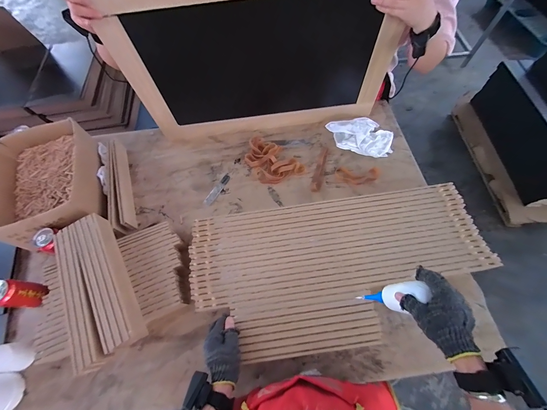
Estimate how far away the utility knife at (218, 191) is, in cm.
80.2
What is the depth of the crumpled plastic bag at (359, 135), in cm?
83.7
